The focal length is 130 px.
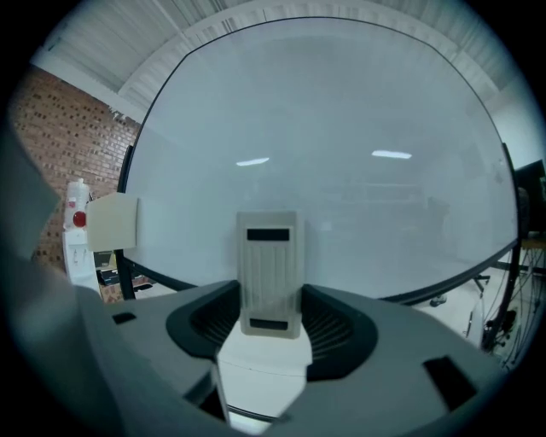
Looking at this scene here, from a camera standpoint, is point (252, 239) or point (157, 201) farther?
point (157, 201)

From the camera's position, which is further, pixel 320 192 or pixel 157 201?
pixel 157 201

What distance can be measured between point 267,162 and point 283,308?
138 mm

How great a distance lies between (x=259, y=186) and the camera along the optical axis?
136 millimetres

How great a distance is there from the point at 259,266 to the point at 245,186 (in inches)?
3.50

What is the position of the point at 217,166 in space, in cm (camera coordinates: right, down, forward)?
(-6.8, -6.2, 15.0)

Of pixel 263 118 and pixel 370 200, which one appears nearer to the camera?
pixel 370 200

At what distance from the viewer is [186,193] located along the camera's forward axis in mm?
157

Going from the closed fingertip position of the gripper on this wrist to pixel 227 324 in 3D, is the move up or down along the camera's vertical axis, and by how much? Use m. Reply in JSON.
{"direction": "down", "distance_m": 0.021}

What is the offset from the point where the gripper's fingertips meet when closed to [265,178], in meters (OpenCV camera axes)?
(0.000, -0.093, 0.029)

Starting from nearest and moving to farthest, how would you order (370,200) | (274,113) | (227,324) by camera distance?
(227,324)
(370,200)
(274,113)

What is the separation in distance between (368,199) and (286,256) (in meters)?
0.099

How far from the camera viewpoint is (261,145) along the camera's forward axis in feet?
0.457

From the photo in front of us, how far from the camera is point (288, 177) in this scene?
13.0 cm

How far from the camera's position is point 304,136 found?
12.9cm

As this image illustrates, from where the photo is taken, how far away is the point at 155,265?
166mm

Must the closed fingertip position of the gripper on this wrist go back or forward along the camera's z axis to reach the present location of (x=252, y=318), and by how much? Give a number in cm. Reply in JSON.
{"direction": "back", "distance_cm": 2.2}

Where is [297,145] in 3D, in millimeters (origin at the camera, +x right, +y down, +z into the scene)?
(28, -78, 130)

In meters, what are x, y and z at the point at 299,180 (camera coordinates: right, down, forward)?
(0.027, -0.036, 0.128)

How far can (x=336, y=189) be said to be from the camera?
0.119 metres

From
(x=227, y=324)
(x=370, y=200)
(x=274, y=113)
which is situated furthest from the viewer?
(x=274, y=113)

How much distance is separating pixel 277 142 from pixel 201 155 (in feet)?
0.348

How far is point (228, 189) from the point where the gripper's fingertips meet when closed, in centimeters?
10.2

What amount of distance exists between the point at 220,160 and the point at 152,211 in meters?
0.154

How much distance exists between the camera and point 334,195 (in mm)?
119

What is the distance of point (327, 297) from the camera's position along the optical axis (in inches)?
2.61

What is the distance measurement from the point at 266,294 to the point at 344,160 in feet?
0.466
